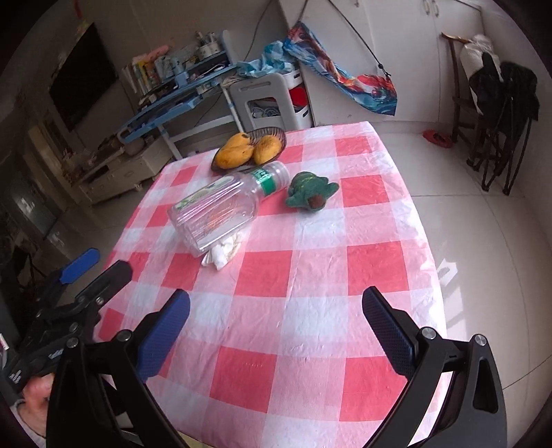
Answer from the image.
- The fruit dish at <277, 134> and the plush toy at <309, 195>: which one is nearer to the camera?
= plush toy
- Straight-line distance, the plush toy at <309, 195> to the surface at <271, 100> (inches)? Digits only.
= 39.6
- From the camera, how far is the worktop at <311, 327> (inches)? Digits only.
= 6.3
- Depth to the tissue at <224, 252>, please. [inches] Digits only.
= 9.3
